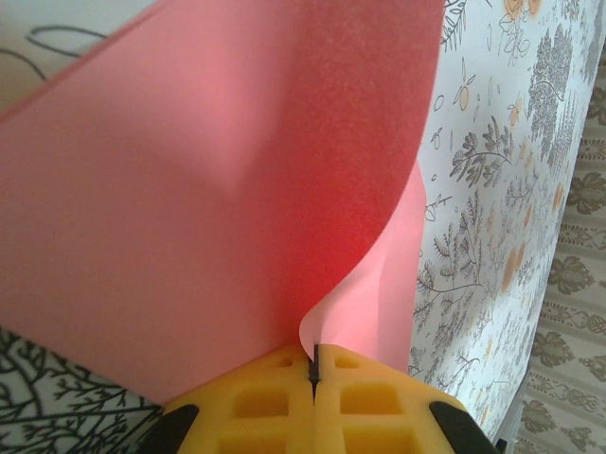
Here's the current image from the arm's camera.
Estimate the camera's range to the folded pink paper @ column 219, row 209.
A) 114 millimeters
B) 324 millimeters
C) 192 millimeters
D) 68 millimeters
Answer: D) 68 millimeters
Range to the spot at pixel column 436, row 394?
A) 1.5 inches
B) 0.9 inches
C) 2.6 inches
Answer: C) 2.6 inches
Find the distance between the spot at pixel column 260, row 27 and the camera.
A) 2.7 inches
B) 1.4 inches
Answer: A) 2.7 inches
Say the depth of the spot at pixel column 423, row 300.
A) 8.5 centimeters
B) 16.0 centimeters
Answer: B) 16.0 centimeters
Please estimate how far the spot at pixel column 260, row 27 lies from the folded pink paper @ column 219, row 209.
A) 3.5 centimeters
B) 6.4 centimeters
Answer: A) 3.5 centimeters
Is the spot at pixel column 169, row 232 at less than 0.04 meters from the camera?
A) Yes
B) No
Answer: B) No
